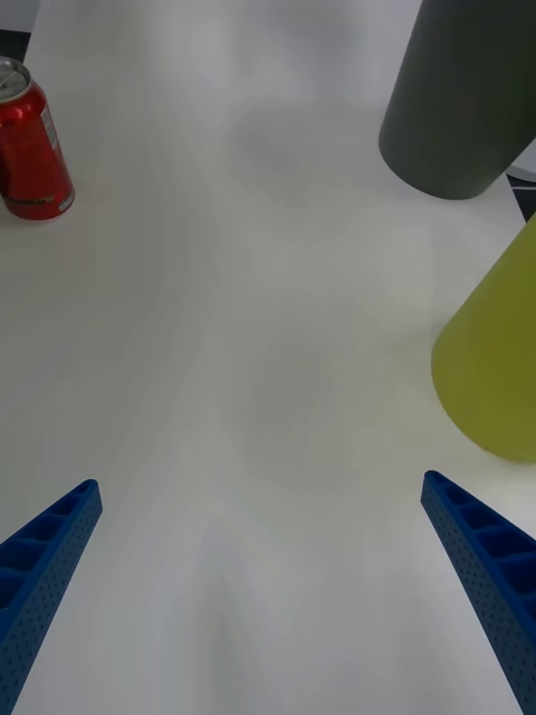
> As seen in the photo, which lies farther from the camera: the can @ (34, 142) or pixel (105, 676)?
can @ (34, 142)
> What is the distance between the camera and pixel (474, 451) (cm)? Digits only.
39.8
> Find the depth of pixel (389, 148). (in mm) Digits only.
543
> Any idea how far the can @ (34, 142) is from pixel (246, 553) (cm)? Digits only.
37.0
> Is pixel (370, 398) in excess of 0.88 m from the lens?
no
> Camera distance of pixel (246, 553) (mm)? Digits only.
330
